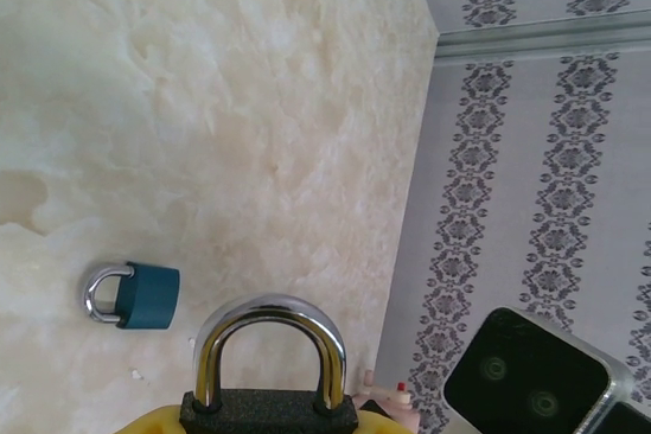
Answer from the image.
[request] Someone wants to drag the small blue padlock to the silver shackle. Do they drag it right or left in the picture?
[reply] Right
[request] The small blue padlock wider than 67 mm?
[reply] No
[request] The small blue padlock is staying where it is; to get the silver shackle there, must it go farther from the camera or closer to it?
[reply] Farther
